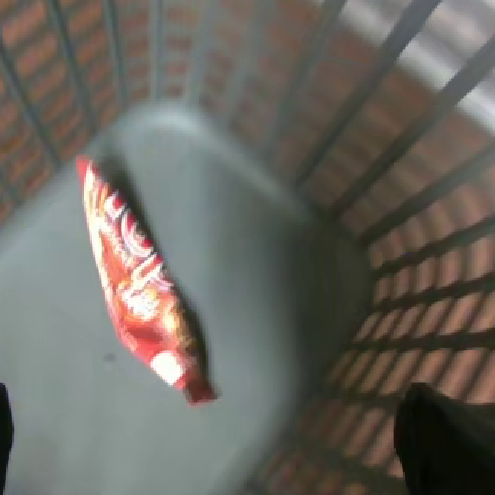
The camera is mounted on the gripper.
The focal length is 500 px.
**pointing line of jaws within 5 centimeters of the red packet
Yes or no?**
No

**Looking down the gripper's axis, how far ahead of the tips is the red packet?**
18.5 centimeters

